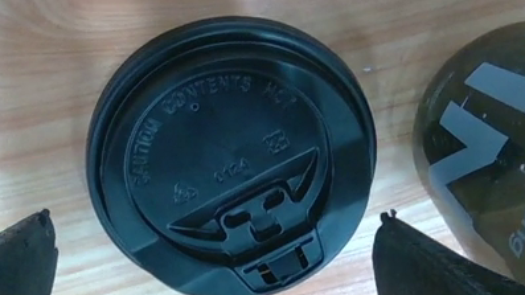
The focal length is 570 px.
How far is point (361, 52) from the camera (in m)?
0.172
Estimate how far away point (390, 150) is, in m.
0.187
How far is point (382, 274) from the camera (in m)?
0.142
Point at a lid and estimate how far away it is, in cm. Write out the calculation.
Pixel: (230, 128)
Opposite edges: (87, 158), (374, 158)
Span in the image = 374 - 87 = 287 px
Physical span ~ 8.1 cm
Distance from the camera = focal length * physical span / span in the image = 570 * 8.1 / 287 = 16.1 cm
